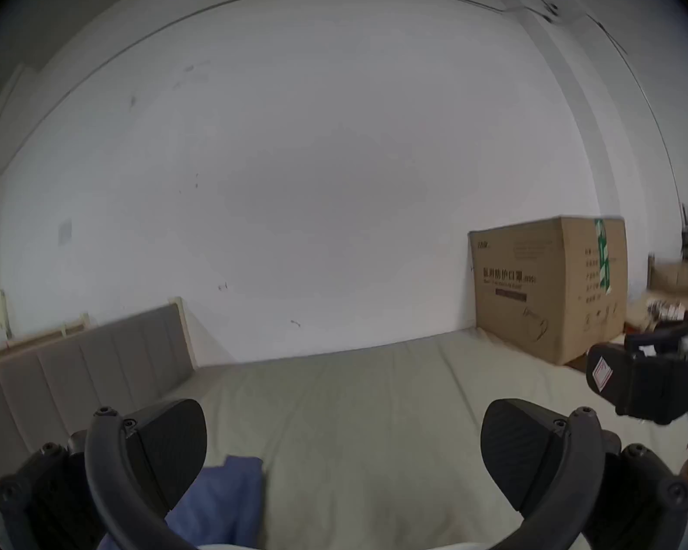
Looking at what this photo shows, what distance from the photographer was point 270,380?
0.863 metres

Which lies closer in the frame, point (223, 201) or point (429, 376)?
point (429, 376)

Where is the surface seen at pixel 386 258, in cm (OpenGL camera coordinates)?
(20.2, 7.7, -114.6)

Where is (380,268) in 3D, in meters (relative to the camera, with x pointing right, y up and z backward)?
(0.171, 0.030, -1.146)

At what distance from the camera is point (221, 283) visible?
3.588ft

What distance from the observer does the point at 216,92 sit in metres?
1.012

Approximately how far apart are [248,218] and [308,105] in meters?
0.657

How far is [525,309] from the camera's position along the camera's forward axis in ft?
2.590

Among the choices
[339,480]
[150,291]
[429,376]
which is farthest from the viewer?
[150,291]

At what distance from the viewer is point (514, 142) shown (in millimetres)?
1114

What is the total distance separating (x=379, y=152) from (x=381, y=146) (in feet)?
0.115

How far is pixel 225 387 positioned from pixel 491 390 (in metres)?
0.921

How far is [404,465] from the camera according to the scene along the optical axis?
1.275 ft

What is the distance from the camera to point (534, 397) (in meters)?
0.486

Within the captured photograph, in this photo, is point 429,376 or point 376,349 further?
point 376,349

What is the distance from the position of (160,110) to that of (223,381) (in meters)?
1.543

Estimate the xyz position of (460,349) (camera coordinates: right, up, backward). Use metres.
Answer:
(0.481, -0.305, -0.914)

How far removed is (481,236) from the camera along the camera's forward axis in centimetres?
106.3

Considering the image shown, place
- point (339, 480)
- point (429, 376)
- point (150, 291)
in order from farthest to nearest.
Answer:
point (150, 291) > point (429, 376) > point (339, 480)

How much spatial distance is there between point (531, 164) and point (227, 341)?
6.574ft

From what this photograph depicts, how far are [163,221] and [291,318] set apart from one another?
0.849 metres

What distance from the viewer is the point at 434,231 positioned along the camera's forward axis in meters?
1.154

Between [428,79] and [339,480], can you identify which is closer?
[339,480]
